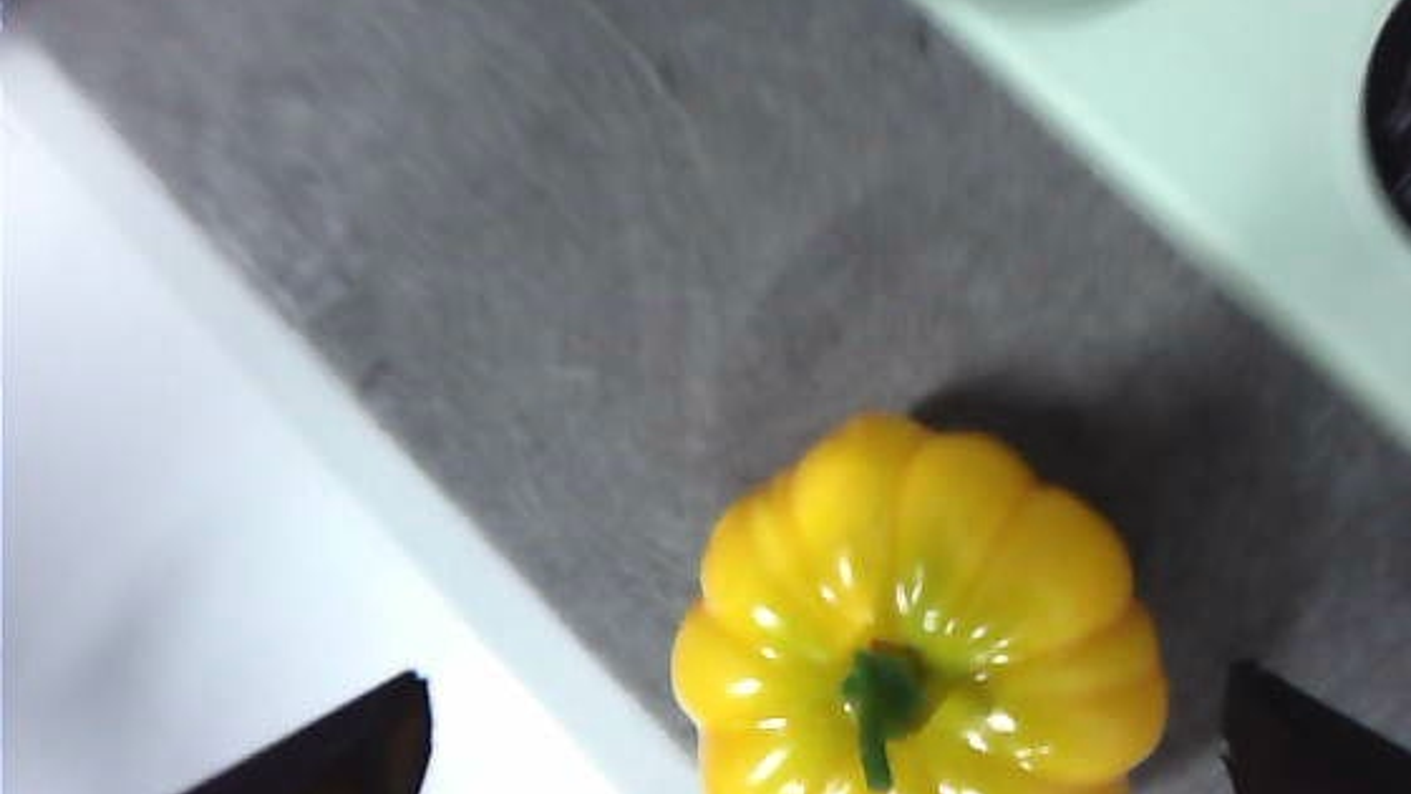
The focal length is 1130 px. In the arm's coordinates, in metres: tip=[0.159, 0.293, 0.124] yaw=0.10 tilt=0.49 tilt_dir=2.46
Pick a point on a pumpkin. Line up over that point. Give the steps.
Pumpkin: pixel (920, 666)
Where the gripper would land: (957, 615)
Gap right in the picture ~ -0.006 m
Gap up in the picture ~ -0.008 m
Picture right, in the arm's axes = (cos(yaw), sin(yaw)) = (cos(0.10), sin(0.10)) = (0.995, 0.100)
Picture up, in the arm's axes = (-sin(yaw), cos(yaw)) = (-0.100, 0.995)
Move = gap right * picture right + gap up * picture up = -0.006 * (0.995, 0.100) + (-0.008) * (-0.100, 0.995) = (-0.005, -0.009) m
Goal = tip + move = (0.159, 0.293) + (-0.005, -0.009) = (0.154, 0.284) m
Distance to move = sqrt((-0.005)**2 + (-0.009)**2) = 0.010 m
Already lined up (within 0.02 m)? 0.010 < 0.02, so yes
